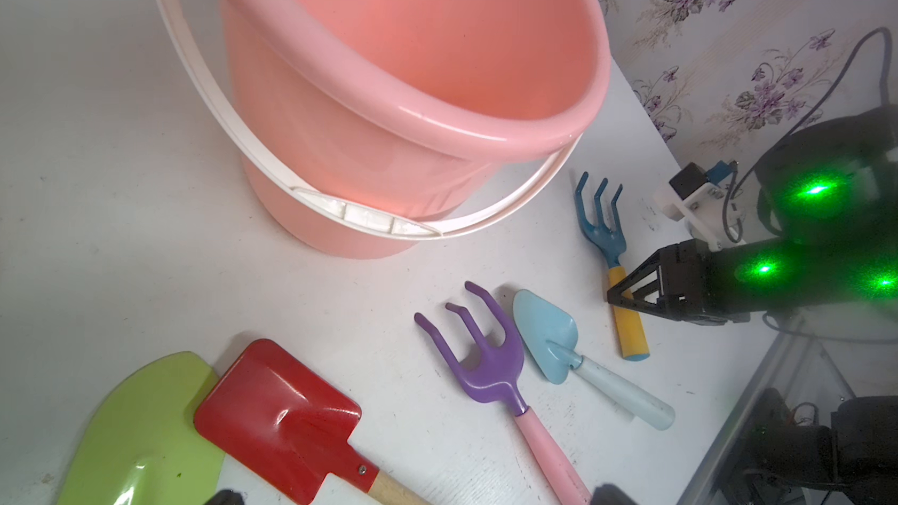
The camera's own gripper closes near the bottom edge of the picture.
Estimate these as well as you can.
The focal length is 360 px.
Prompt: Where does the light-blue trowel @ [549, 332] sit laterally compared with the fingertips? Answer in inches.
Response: Probably 5.1 in to the right.

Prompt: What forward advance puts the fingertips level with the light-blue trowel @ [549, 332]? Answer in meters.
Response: About 0.243 m along the axis.

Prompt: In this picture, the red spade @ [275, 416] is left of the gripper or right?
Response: I'm going with left.

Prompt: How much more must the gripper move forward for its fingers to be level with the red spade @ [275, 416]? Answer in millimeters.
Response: About 113 mm, forward only.

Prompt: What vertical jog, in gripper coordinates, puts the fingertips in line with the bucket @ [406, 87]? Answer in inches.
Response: The up/down move of the end effector in its own frame that lines it up with the bucket @ [406, 87] is 3.7 in up.

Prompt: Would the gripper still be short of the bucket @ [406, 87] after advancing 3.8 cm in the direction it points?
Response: Yes.

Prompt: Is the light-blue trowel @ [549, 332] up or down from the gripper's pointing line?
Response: The gripper should go down.

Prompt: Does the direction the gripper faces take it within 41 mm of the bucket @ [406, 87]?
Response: No.

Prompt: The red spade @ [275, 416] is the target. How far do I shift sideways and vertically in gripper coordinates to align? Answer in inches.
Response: Shift 3.7 in to the left and 3.1 in down.

